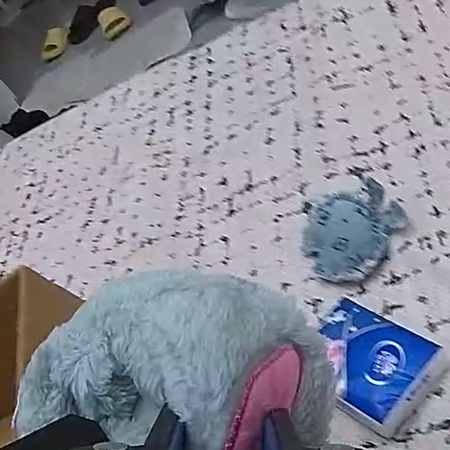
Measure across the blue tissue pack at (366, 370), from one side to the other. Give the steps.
Real size: about 5.3 cm
Opposite edges: (341, 408), (397, 324)
Size in the image = sqrt((397 - 341)^2 + (408 - 324)^2) = 101 px
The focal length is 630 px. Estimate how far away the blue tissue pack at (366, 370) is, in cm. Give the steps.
Distance = focal length * real size / size in the image = 630 * 5.3 / 101 = 33.1 cm
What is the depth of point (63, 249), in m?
0.553
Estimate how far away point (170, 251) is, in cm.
46.9
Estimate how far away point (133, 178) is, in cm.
55.8
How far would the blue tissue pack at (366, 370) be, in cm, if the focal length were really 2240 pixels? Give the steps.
Distance = focal length * real size / size in the image = 2240 * 5.3 / 101 = 117.5 cm
